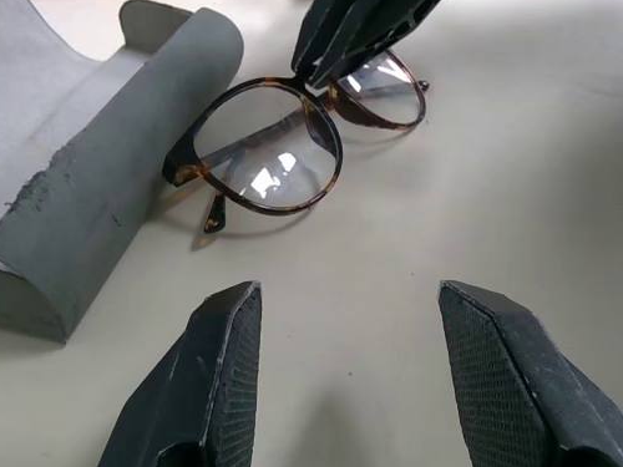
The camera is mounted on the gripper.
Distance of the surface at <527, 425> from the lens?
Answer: 6.4cm
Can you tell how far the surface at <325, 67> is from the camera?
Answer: 17.2cm
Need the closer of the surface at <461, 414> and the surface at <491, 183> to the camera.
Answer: the surface at <461, 414>
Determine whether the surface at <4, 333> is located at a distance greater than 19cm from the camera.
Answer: no
